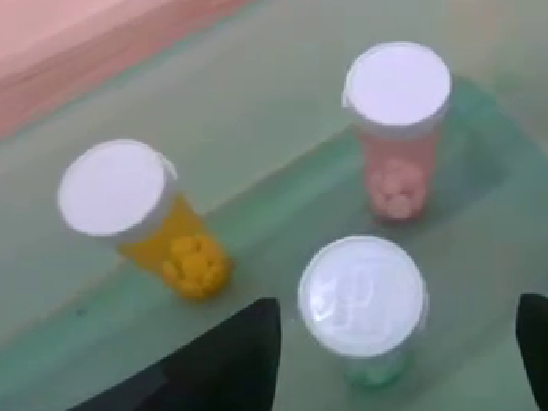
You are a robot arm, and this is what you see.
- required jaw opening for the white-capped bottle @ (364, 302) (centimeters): 3
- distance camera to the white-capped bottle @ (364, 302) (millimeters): 112
